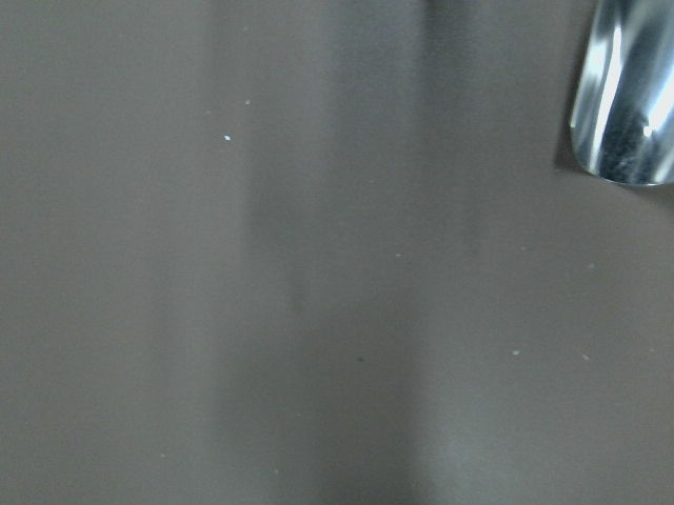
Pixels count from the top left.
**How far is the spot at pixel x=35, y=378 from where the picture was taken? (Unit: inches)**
roughly 11.9 in

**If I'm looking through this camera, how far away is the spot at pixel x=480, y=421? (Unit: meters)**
roughly 0.267 m

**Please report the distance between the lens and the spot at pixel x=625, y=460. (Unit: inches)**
roughly 10.1 in

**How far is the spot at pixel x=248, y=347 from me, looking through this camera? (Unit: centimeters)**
roughly 28.3 cm

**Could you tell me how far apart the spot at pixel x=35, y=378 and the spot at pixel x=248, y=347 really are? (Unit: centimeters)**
roughly 13.9 cm

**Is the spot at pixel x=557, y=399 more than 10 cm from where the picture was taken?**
yes

